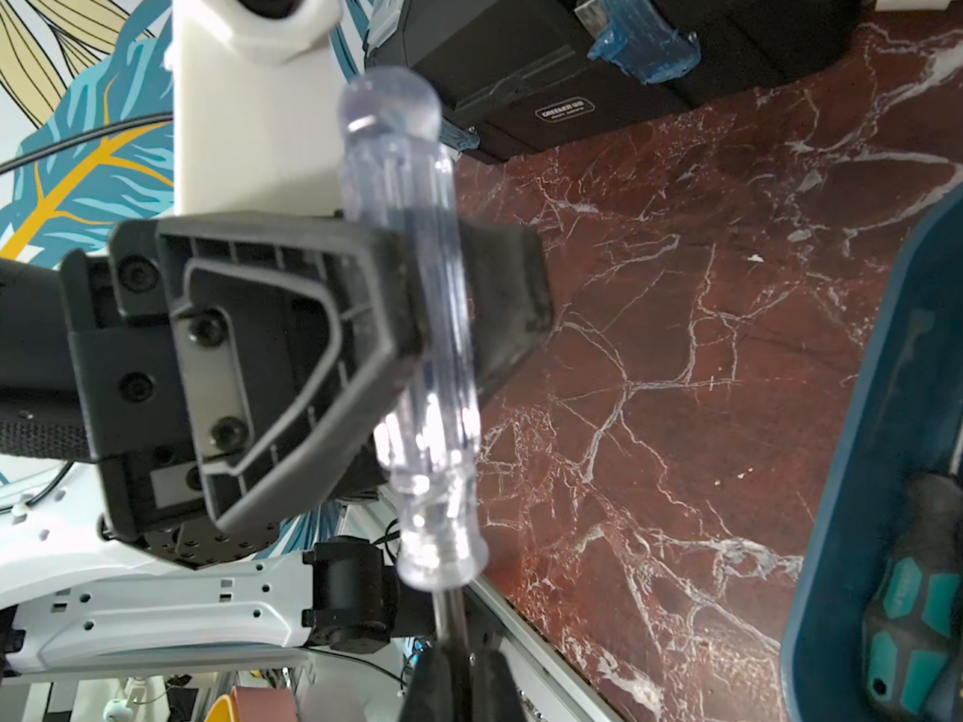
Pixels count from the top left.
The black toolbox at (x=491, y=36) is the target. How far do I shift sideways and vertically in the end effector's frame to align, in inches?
0.4 inches to the right; 5.4 inches up
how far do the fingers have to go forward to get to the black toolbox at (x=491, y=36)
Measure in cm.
36.7 centimetres
